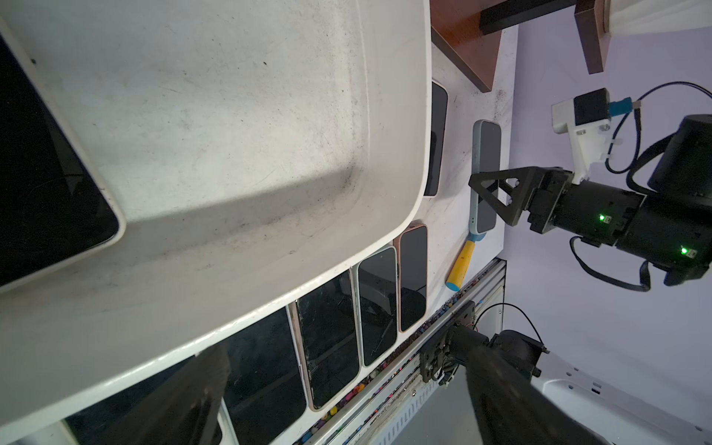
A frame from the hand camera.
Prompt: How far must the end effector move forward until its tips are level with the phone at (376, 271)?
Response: 7.9 inches more.

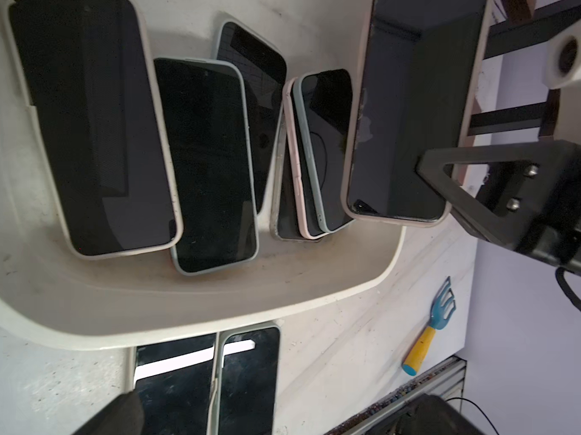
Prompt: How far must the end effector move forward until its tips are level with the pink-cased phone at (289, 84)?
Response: 9.5 inches more.

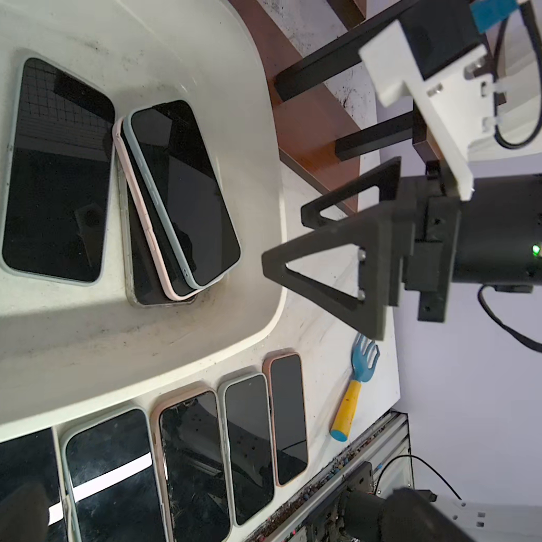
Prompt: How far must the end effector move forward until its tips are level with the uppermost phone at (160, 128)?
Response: 10.5 inches more.

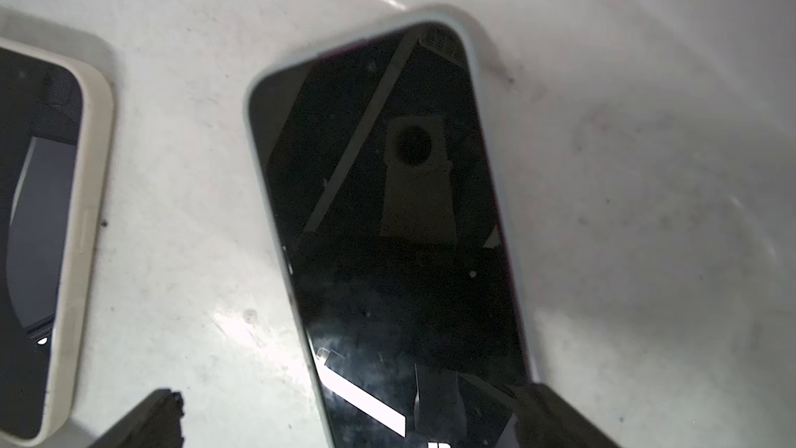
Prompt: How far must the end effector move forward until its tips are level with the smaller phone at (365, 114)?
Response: 2.0 inches more.

